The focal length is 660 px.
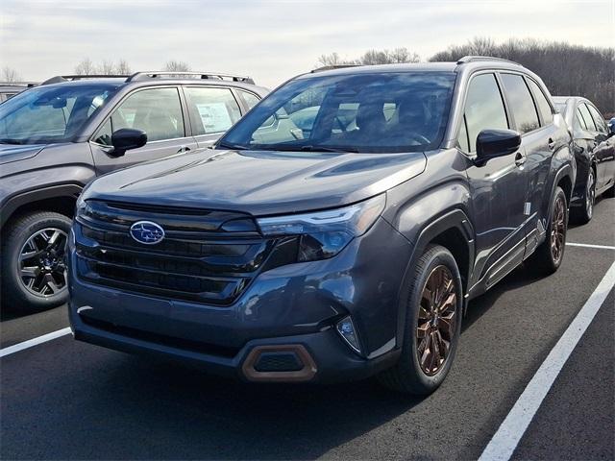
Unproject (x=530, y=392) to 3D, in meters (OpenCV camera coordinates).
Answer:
(1.24, 0.90, 3.65)

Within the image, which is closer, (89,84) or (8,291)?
(8,291)

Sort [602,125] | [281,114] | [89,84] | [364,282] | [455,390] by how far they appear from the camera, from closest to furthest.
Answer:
[364,282] → [455,390] → [281,114] → [89,84] → [602,125]

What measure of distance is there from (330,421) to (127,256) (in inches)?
51.8

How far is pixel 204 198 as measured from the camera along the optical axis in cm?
308

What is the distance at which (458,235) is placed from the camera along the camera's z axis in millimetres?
3830

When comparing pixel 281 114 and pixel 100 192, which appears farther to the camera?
pixel 281 114

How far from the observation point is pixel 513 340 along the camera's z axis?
445 centimetres

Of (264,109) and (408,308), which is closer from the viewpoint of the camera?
(408,308)

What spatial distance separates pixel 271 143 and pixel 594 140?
20.4 feet

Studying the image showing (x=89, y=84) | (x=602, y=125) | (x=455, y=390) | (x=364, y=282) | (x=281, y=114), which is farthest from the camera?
(x=602, y=125)

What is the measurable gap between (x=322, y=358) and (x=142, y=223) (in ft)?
3.46

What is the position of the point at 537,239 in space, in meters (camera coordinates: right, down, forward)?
(1.84, 0.07, 5.28)

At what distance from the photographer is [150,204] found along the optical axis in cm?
312

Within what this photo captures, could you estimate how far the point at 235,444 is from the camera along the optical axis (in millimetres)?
3148

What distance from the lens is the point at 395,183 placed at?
10.7 feet

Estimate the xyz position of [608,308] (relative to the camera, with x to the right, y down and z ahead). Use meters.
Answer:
(2.31, 0.60, 5.05)

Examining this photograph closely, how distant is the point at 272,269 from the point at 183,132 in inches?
152

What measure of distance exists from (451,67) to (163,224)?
97.8 inches

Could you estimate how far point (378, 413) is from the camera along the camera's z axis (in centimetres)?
344

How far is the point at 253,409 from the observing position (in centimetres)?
350

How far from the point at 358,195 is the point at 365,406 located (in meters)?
1.20

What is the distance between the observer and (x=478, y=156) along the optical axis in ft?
13.2
